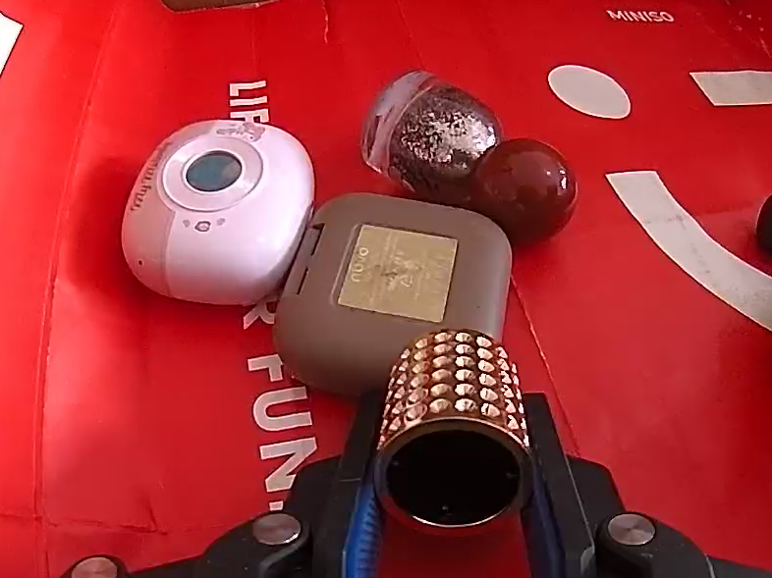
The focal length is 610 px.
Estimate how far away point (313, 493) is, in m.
0.090
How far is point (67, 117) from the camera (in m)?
0.144
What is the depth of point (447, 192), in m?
0.150
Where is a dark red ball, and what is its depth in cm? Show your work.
Location: (523, 183)
Edges: (485, 154), (565, 223)
Apparent size = √((565 - 485)² + (223 - 154)²) = 106 px
True size ≈ 2.7 cm
Distance = focal length · true size / apparent size = 610 · 2.7 / 106 = 15.5 cm
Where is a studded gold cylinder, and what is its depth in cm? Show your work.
Location: (452, 463)
Edges: (452, 330), (452, 529)
Apparent size = 529 - 330 = 199 px
True size ≈ 3.7 cm
Distance = focal length · true size / apparent size = 610 · 3.7 / 199 = 11.3 cm
